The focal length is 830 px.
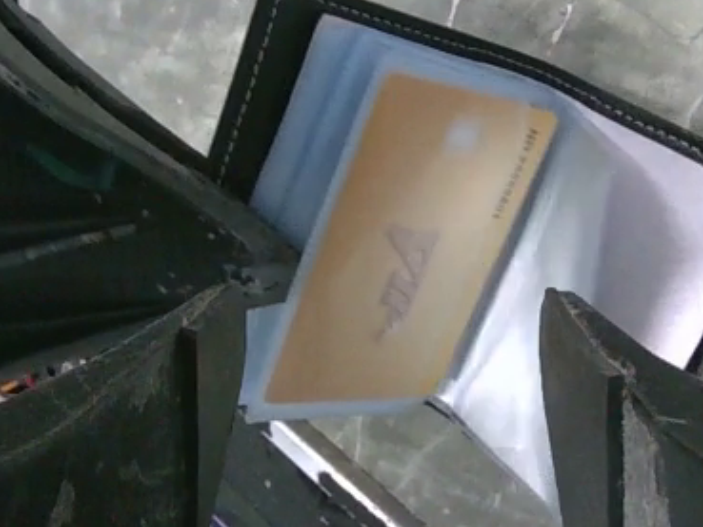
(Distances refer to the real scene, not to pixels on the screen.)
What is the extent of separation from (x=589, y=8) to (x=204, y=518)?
0.146 metres

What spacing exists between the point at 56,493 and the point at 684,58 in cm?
16.0

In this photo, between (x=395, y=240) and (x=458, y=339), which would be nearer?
(x=395, y=240)

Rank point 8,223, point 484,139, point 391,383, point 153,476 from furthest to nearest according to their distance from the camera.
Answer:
point 391,383
point 484,139
point 8,223
point 153,476

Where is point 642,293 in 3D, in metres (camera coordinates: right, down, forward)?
(0.071, 0.007, 0.196)

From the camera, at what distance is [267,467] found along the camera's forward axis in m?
0.313

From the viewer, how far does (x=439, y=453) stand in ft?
0.828

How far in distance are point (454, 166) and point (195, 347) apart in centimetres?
8.6

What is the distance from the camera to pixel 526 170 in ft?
0.660

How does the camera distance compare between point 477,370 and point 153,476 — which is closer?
point 153,476

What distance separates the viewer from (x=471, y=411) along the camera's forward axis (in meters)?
0.240

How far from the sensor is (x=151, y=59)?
342 mm

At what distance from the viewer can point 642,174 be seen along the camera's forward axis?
0.629 ft

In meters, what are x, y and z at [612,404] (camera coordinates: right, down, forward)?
(0.029, 0.016, 0.091)

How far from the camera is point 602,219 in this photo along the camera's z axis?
0.201 metres

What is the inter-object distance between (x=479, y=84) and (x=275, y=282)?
2.45 inches

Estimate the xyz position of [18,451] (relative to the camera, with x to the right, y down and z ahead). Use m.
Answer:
(-0.032, 0.018, 0.083)

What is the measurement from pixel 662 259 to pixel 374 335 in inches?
2.84

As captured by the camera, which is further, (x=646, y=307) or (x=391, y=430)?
(x=391, y=430)

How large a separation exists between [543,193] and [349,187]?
0.061 metres

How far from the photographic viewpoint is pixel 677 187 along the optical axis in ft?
0.611

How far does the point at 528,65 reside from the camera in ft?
0.656

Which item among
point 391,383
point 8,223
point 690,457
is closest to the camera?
point 690,457
